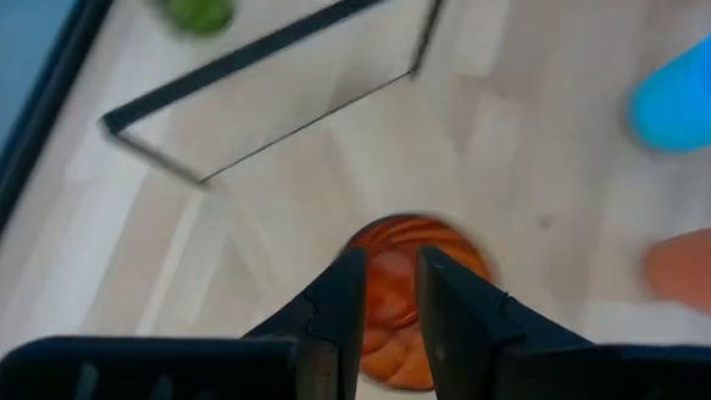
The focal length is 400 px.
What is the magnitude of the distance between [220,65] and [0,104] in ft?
1.04

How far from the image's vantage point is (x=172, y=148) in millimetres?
240

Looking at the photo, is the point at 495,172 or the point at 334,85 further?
the point at 495,172

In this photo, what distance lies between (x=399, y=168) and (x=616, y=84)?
250 millimetres

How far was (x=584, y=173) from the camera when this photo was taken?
37.7 cm

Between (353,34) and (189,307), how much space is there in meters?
0.27

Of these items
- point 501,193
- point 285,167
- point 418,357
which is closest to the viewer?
point 418,357

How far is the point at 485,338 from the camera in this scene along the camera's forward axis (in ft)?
0.20

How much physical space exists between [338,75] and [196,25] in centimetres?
17.8

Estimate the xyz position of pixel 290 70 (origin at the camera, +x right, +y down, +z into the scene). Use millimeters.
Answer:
(-37, -74, 224)

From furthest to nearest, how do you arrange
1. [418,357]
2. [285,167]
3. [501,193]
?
[501,193] → [285,167] → [418,357]

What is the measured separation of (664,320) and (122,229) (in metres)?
0.50

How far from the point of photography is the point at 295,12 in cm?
40.0

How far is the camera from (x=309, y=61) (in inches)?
8.86

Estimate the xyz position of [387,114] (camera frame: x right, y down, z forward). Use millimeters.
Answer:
(28, -75, 343)

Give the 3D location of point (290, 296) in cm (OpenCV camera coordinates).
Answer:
(-5.2, 7.7, 31.6)

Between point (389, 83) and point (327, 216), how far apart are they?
128mm

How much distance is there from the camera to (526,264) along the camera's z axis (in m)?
0.33

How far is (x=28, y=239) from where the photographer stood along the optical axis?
35.5 cm

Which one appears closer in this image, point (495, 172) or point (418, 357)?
point (418, 357)

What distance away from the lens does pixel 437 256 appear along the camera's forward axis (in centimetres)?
9.6

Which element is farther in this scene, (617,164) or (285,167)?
(617,164)

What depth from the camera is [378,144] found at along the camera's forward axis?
1.110ft
